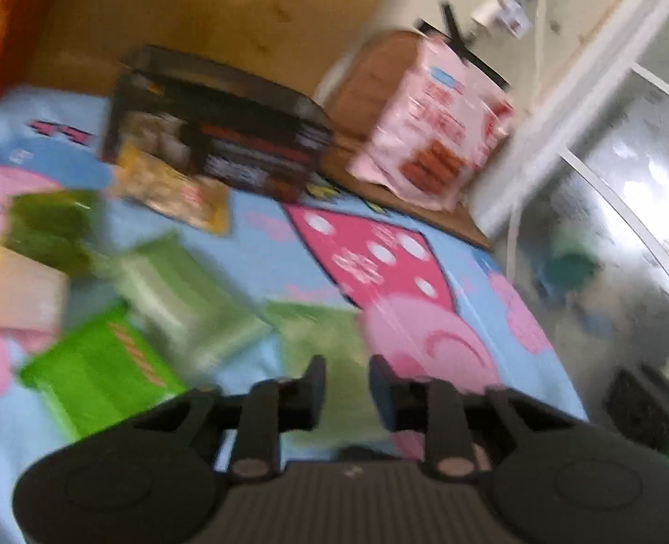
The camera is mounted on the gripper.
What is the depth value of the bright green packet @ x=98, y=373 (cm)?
approx. 11.6 cm
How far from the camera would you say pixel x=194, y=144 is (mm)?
approx. 251 mm
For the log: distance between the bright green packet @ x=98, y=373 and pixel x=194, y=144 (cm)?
approx. 19.8 cm
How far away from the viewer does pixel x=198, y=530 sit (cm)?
approx. 4.1 cm
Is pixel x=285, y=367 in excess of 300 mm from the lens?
no
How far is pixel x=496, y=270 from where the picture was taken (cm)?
approx. 51.3 cm
